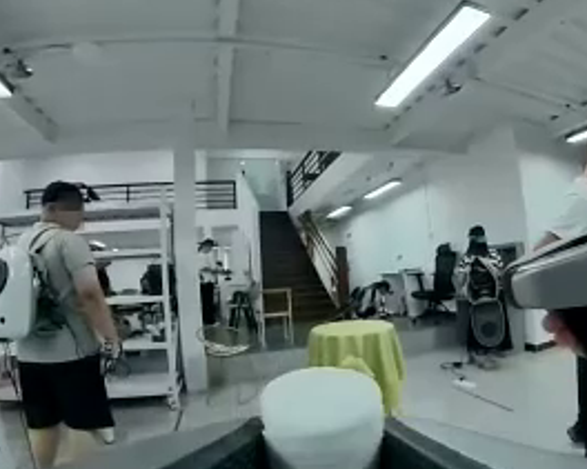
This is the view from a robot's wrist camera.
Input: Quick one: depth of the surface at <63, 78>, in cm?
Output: It's roughly 244.6 cm from the lens.
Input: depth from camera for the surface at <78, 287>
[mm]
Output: The surface at <78, 287> sits about 1425 mm away.
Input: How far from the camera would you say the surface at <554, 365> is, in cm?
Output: Roughly 254.5 cm.
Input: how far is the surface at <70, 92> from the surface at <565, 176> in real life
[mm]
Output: Just about 5704 mm.
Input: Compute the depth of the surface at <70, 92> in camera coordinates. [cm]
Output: Around 266.7 cm.
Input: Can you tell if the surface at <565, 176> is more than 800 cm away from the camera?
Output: No.
